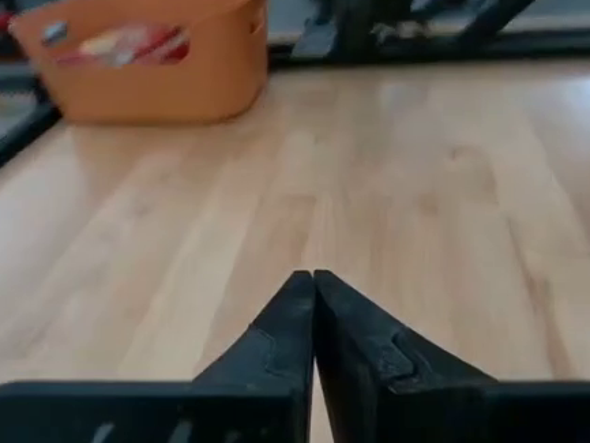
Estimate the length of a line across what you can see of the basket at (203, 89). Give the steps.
Physical size: about 26.9 cm
Edge pixels: (27, 57), (265, 47)
Apparent size = sqrt((265 - 27)^2 + (57 - 47)^2) = 238 px
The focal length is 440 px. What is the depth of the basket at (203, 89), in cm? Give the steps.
Distance from the camera = focal length * physical size / apparent size = 440 * 26.9 / 238 = 49.7 cm
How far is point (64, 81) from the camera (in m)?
0.496
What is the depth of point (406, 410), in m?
0.051
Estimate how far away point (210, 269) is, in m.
0.316
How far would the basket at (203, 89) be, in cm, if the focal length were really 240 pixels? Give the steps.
Distance from the camera = focal length * physical size / apparent size = 240 * 26.9 / 238 = 27.1 cm
